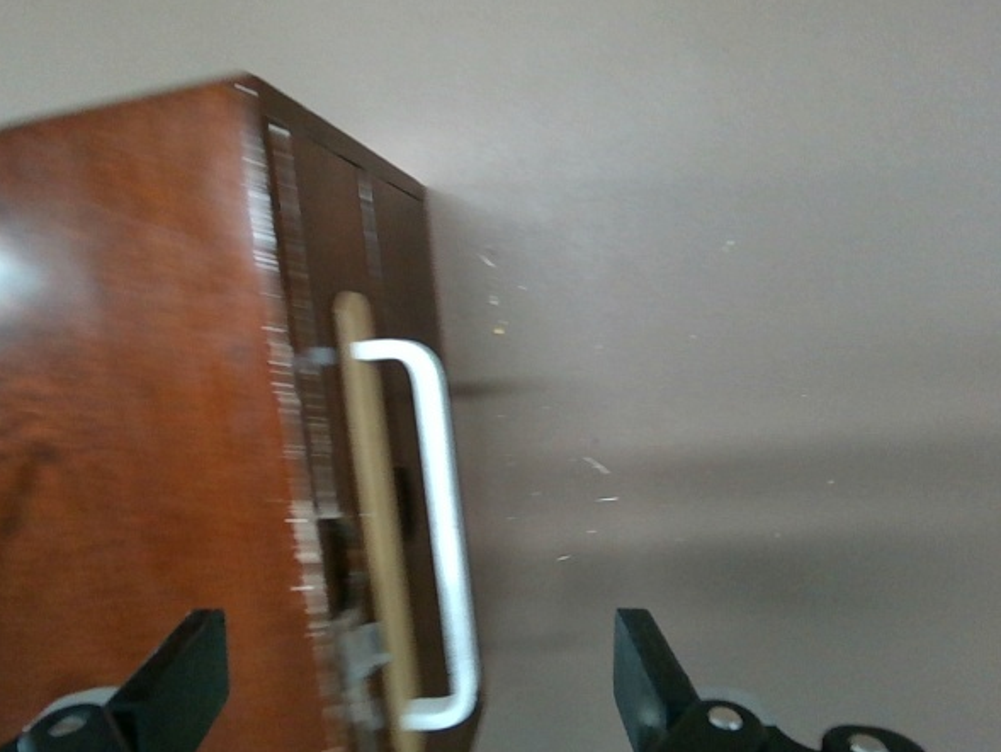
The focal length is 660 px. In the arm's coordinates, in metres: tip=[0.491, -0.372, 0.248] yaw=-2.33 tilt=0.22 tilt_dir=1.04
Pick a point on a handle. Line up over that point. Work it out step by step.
Handle: pixel (429, 713)
Spot straight below the gripper: (533, 424)
Error right in the picture ≈ -0.025 m
Error up in the picture ≈ -0.087 m
Picture right, in the arm's axes = (cos(yaw), sin(yaw)) = (cos(-2.33), sin(-2.33)) = (-0.688, -0.725)
Picture up, in the arm's axes = (-sin(yaw), cos(yaw)) = (0.725, -0.688)
Move = error right · picture right + error up · picture up = -0.025 · (-0.688, -0.725) + (-0.087) · (0.725, -0.688) = (-0.046, 0.078) m
Goal = tip + move = (0.491, -0.372) + (-0.046, 0.078) = (0.445, -0.294) m
Length of the move = √((-0.046)² + 0.078²) = 0.091 m
Lined up before the move (within 0.02 m)? 0.091 ≥ 0.02, so no
